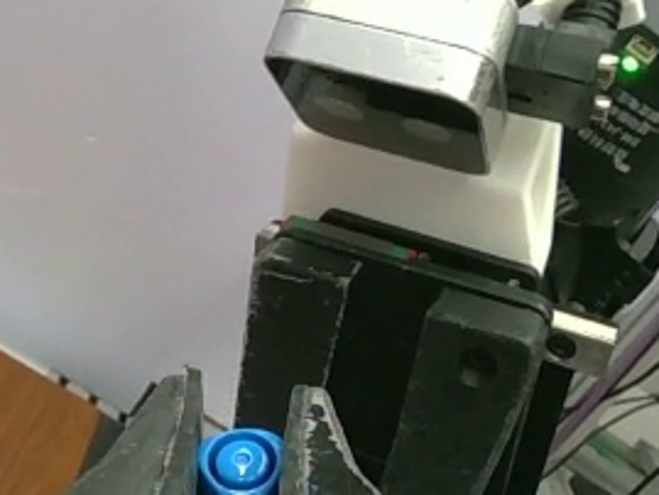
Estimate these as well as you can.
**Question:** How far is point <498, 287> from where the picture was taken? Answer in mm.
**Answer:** 192 mm

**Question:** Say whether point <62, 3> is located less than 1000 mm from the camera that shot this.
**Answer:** yes

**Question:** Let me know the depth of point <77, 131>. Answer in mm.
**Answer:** 751 mm

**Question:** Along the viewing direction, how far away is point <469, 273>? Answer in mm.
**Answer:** 197 mm

